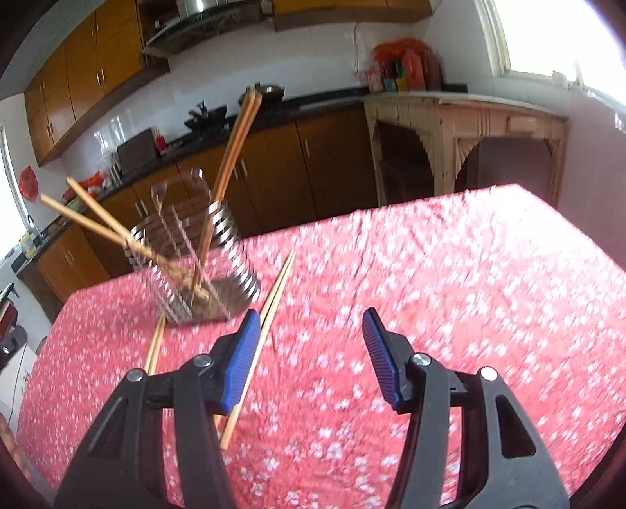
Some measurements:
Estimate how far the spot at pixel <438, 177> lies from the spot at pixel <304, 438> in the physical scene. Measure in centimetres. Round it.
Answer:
72 centimetres
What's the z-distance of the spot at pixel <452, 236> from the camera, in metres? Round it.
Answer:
0.30 metres
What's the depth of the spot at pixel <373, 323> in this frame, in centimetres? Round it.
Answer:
10 centimetres
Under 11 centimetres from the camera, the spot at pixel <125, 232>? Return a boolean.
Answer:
false
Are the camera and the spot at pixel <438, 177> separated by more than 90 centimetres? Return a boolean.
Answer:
false
